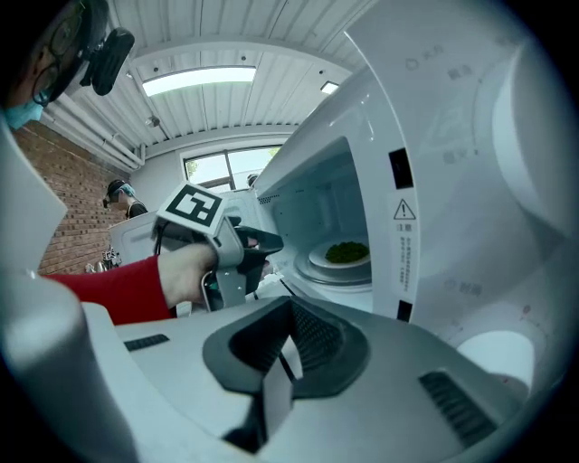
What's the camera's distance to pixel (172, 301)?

12 cm.

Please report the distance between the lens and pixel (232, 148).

248 cm.

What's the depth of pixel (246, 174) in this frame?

264 cm.

